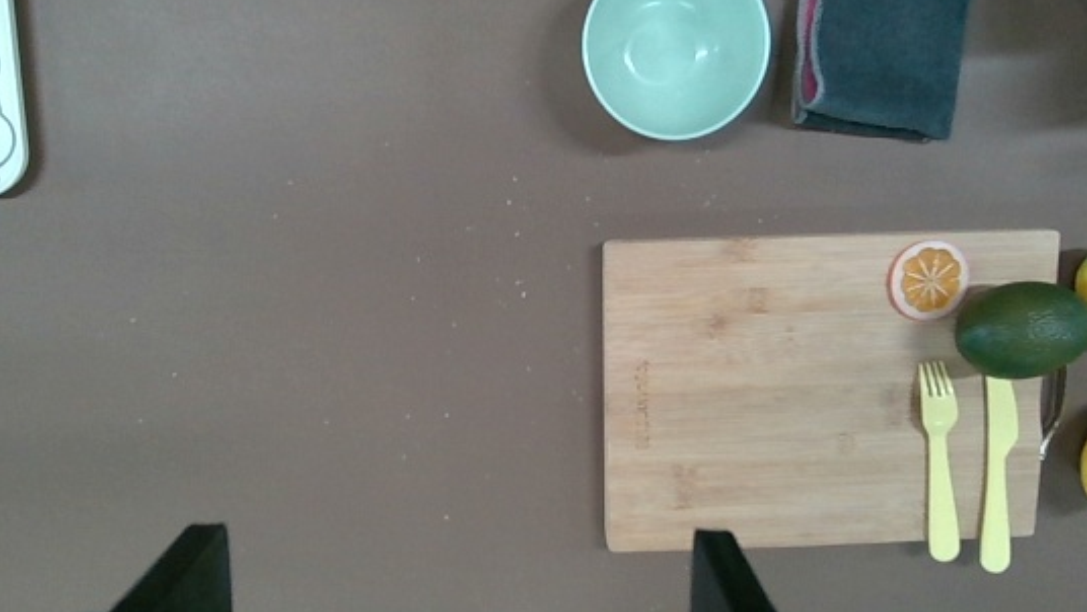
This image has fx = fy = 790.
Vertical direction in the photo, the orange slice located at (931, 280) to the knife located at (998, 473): down.
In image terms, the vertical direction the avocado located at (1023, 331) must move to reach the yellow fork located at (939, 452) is down.
